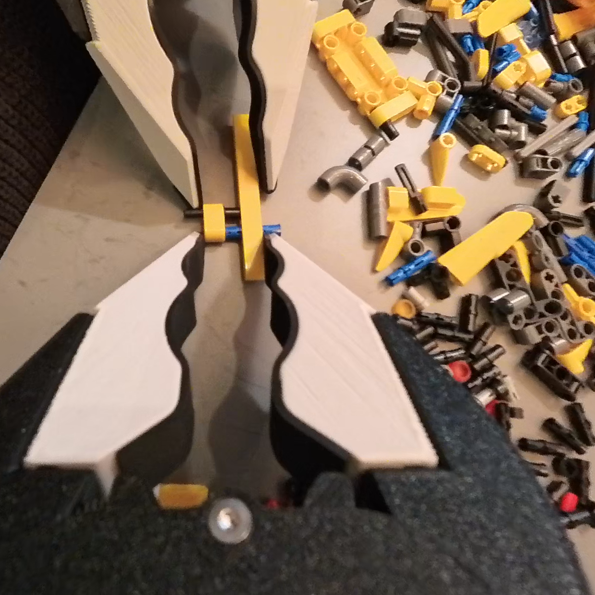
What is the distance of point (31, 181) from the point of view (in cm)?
13.4

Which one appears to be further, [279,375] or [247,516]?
[279,375]

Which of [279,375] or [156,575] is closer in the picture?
[156,575]

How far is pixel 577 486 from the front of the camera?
169 mm

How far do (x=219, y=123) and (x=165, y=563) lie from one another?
15.9 centimetres

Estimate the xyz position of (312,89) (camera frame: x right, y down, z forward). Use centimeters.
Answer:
(0.6, -9.6, 17.6)

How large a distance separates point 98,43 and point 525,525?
14.9 centimetres

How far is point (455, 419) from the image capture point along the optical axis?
7.7 cm

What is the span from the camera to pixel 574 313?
0.599 feet

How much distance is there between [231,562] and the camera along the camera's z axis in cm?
5.1

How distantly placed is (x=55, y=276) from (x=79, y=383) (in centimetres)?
8.2

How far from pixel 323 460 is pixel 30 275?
0.412 ft

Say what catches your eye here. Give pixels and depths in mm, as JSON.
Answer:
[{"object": "beam", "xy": [250, 195], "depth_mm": 153}, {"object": "connector", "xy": [215, 223], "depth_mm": 146}]

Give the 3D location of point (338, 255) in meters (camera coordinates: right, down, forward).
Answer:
(0.015, -0.018, 0.165)

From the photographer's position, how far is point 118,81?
11.2 cm

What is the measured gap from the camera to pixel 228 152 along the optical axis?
0.161 m

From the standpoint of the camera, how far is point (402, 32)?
185 millimetres
